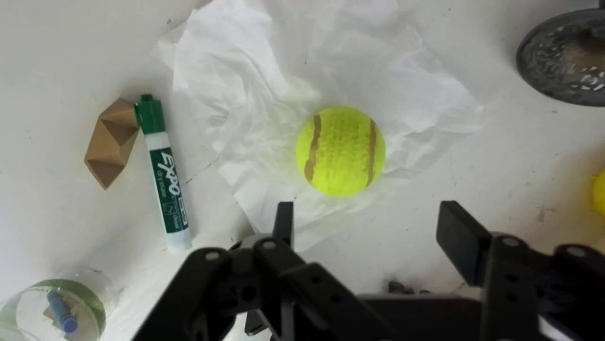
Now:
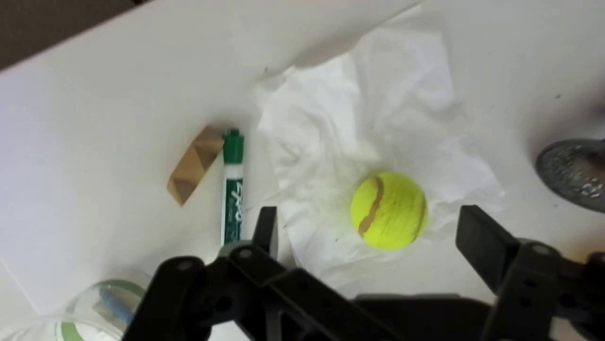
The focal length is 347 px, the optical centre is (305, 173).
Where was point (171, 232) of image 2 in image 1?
[111, 222]
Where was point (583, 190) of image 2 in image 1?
[582, 85]
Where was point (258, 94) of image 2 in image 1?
[162, 49]
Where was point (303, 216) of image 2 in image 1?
[249, 178]
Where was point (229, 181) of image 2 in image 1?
[152, 152]
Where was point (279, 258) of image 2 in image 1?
[235, 230]
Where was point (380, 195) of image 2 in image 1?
[318, 132]
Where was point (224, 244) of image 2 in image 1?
[165, 224]
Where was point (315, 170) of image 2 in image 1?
[251, 123]
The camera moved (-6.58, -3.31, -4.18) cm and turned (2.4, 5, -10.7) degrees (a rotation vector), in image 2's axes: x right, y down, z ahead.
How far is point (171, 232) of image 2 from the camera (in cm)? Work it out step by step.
In image 1: (111, 222)
Lens distortion: small
Corrected for the turn = (111, 222) rotated by (-2.4, -5, 10.7) degrees = (61, 198)
Shift in x = 61 - 171 = -110 px
Pixels from centre = 61 - 305 = -244 px
Depth = (focal length × move right - pixels from centre × move ahead) / shift = (347 × (-6.58) - (-244) × (-4.18)) / (-110) = (-2283.26 - 1019.92) / (-110) = -3303.18 / (-110) = 30.0 cm
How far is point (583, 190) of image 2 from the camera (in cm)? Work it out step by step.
In image 1: (582, 85)
Lens distortion: small
Corrected for the turn = (582, 85) rotated by (-2.4, -5, 10.7) degrees = (543, 152)
Shift in x = 543 - 583 = -40 px
Pixels from centre = 543 - 305 = 238 px
Depth = (focal length × move right - pixels from centre × move ahead) / shift = (347 × (-6.58) - 238 × (-4.18)) / (-40) = (-2283.26 - (-994.84)) / (-40) = -1288.42 / (-40) = 32.2 cm
